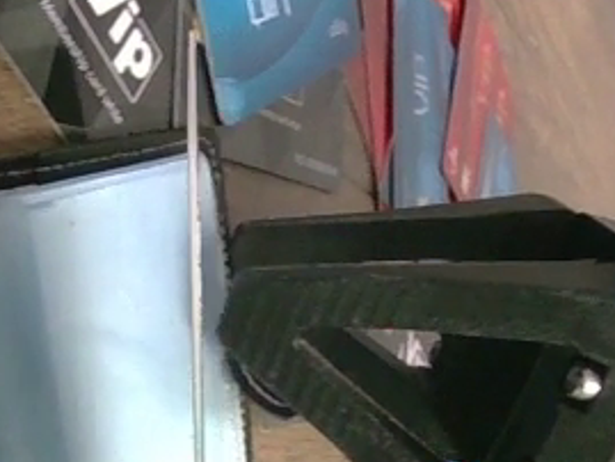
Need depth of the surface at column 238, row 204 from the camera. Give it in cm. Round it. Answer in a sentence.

Along the camera's viewing axis, the surface at column 238, row 204 is 21 cm out.

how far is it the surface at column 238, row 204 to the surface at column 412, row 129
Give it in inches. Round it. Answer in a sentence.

In the real scene, the surface at column 238, row 204 and the surface at column 412, row 129 are separated by 4 in, point to point.

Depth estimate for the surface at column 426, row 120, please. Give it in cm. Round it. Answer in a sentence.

The range from the camera to the surface at column 426, row 120 is 32 cm.

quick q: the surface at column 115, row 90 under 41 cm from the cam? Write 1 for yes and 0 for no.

1

